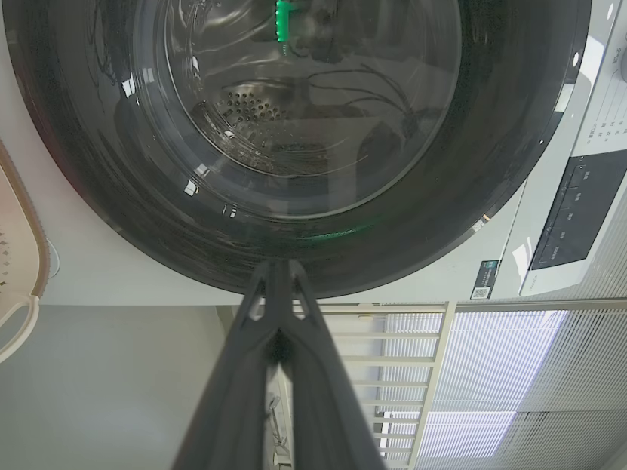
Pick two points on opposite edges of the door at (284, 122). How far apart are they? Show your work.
Real size: about 46.2 cm
Opposite edges: (34, 122), (548, 122)
Size in pixels = 548 - 34 = 514 px
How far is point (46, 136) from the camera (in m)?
0.353
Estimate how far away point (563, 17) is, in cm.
26.6
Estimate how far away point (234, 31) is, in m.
0.367
